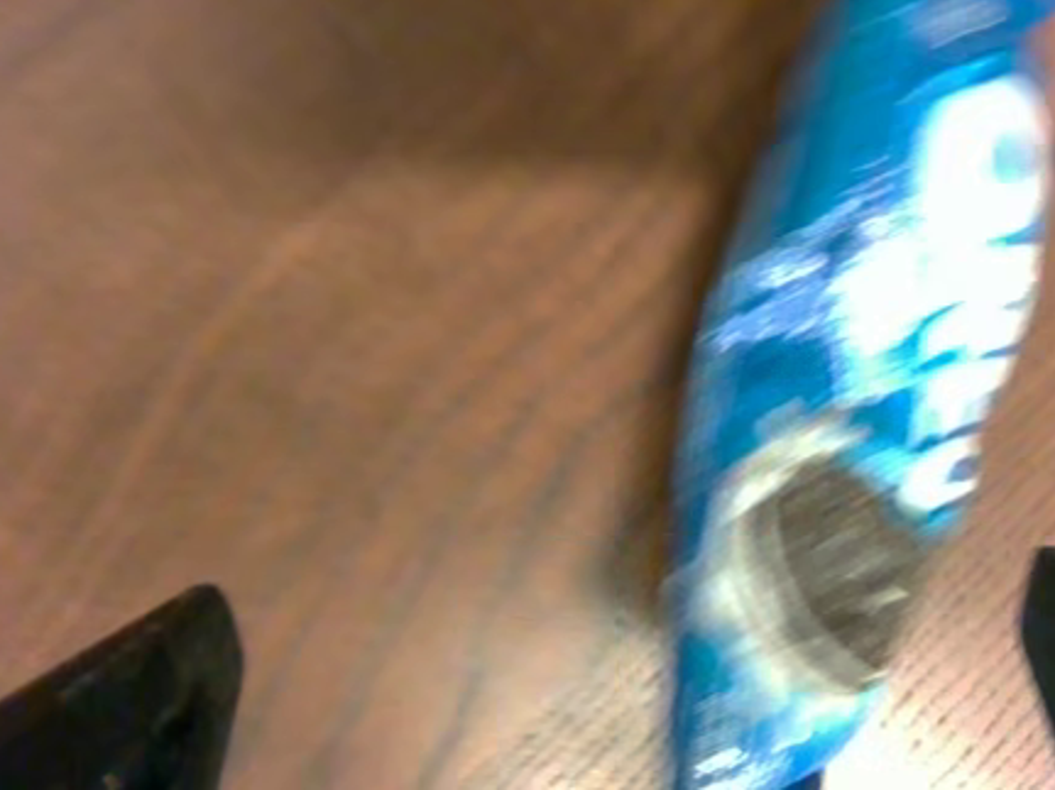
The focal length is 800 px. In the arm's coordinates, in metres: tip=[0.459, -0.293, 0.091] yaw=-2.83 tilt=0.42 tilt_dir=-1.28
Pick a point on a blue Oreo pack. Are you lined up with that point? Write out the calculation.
Blue Oreo pack: pixel (872, 292)
Going straight down, the gripper lands at: (606, 488)
Error right in the image ≈ 0.050 m
Error up in the image ≈ 0.045 m
Image right, in the arm's axes = (cos(yaw), sin(yaw)) = (cos(-2.83), sin(-2.83)) = (-0.952, -0.307)
Image up, in the arm's axes = (-sin(yaw), cos(yaw)) = (0.307, -0.952)
Move = error right × image right + error up × image up = 0.050 × (-0.952, -0.307) + 0.045 × (0.307, -0.952) = (-0.034, -0.058) m
Goal = tip + move = (0.459, -0.293) + (-0.034, -0.058) = (0.425, -0.351) m
Length of the move = √((-0.034)² + (-0.058)²) = 0.067 m
Lined up (within 0.02 m)? 0.067 ≥ 0.02, so no
